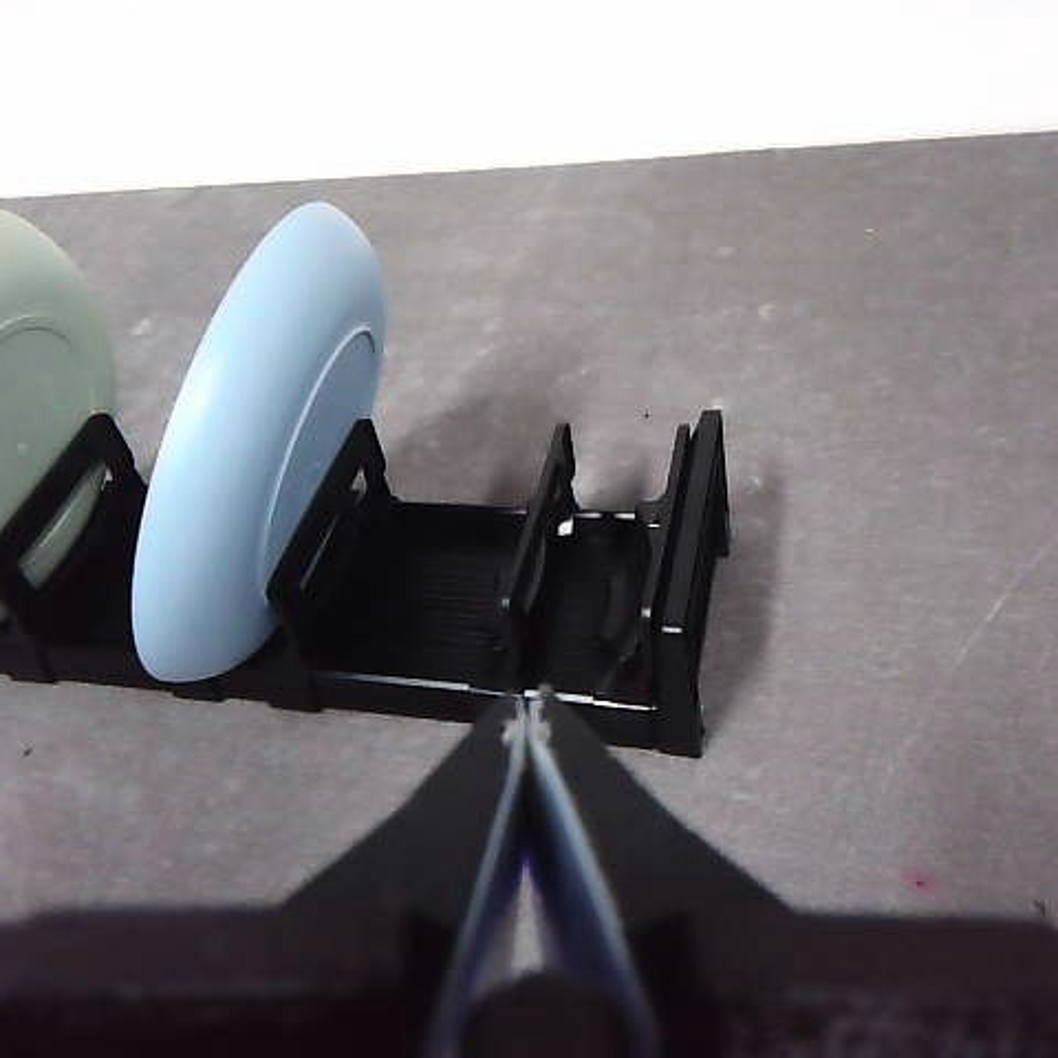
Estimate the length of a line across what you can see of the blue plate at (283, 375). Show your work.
Physical size ≈ 18.4 cm
Edge pixels: (153, 673), (354, 224)
Size in the image = √((354 − 153)² + (673 − 224)²) = 492 px
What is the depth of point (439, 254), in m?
0.703
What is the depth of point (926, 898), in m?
0.340
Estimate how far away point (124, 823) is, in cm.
41.7
